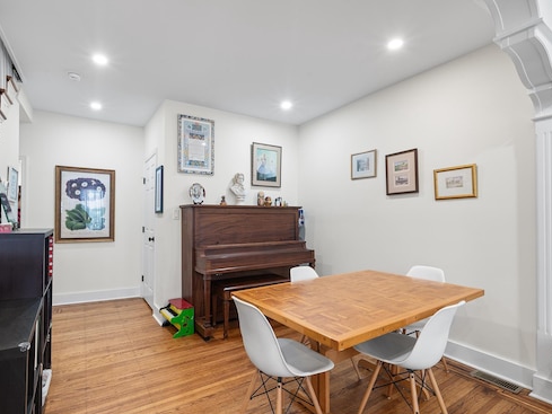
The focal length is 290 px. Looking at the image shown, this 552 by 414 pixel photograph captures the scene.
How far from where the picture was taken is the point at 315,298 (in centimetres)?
193

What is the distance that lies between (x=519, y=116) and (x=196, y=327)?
359 cm

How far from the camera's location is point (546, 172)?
228 cm

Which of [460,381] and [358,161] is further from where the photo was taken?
[358,161]

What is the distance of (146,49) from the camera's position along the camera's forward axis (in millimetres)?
2505

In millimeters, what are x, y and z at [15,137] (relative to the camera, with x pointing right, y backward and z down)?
(-2768, -2861, -740)

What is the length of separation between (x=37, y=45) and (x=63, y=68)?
1.24 ft

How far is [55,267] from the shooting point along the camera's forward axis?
386 centimetres

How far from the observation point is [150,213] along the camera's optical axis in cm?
414

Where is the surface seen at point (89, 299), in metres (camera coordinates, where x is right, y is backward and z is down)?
(-2.80, -4.08, 1.39)

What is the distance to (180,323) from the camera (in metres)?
3.09

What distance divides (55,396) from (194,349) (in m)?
1.17

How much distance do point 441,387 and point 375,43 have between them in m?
2.85

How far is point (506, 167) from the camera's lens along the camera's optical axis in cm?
258

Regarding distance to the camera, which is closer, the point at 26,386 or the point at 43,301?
the point at 26,386

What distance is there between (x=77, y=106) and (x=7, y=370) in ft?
12.3

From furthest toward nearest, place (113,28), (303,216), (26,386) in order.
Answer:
(303,216) → (113,28) → (26,386)

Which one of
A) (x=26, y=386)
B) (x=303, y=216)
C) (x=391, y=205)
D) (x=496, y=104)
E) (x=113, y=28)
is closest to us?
(x=26, y=386)

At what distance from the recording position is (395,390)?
2.26 m

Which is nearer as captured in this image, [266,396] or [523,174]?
[266,396]

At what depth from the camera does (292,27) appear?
2333mm

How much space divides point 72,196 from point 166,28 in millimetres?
3038

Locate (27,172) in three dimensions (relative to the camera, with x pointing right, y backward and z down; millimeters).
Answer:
(-3435, -3731, -481)
